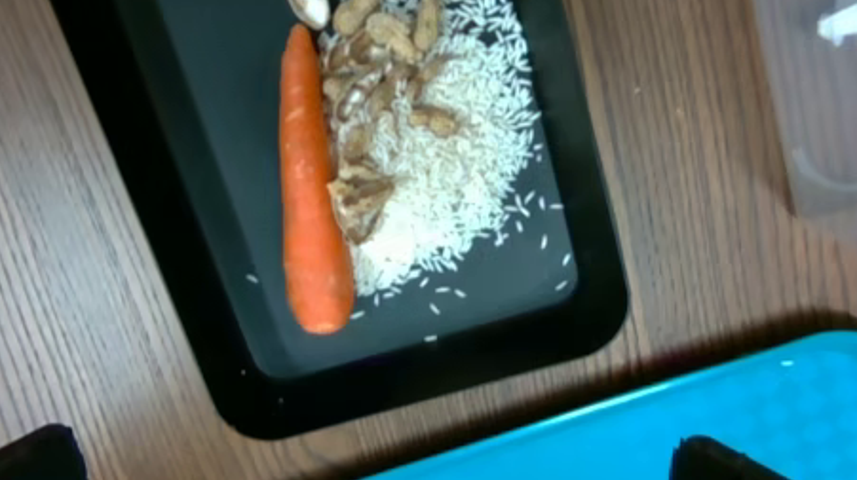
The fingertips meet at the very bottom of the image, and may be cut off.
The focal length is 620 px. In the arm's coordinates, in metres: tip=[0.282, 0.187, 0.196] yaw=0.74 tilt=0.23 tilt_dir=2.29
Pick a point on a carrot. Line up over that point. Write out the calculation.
Carrot: pixel (314, 251)
Going straight down, the gripper lands at: (375, 230)
Offset right in the image ≈ -0.026 m
Offset up in the image ≈ -0.009 m
Image right, in the arm's axes = (cos(yaw), sin(yaw)) = (cos(0.74), sin(0.74)) = (0.738, 0.674)
Image up, in the arm's axes = (-sin(yaw), cos(yaw)) = (-0.674, 0.738)
Move = offset right * image right + offset up * image up = -0.026 * (0.738, 0.674) + (-0.009) * (-0.674, 0.738) = (-0.013, -0.024) m
Goal = tip + move = (0.282, 0.187) + (-0.013, -0.024) = (0.269, 0.163) m
Distance to move = sqrt((-0.013)^2 + (-0.024)^2) = 0.027 m
Lined up already (within 0.02 m)? 0.027 >= 0.02, so no
